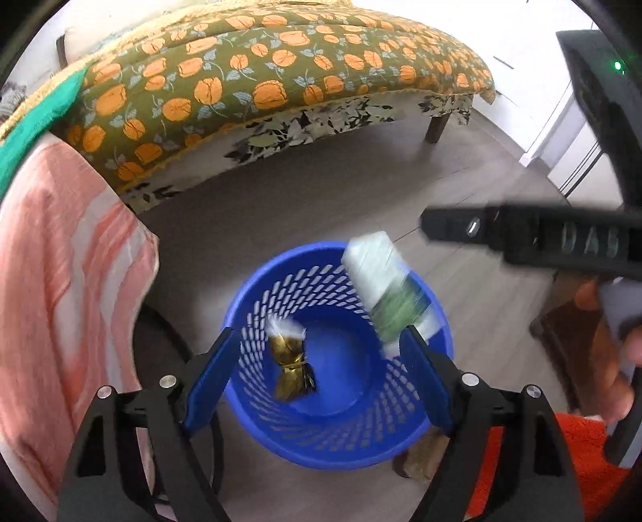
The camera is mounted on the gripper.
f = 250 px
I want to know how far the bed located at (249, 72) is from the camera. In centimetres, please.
25.2 centimetres
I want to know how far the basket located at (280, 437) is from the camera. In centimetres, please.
20.4 centimetres
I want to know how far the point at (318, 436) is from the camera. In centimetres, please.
27.1 centimetres
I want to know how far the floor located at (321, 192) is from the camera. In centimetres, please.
65.2 centimetres
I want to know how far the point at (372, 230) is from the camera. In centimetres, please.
61.3 centimetres
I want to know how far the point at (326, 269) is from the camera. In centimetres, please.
31.9 centimetres
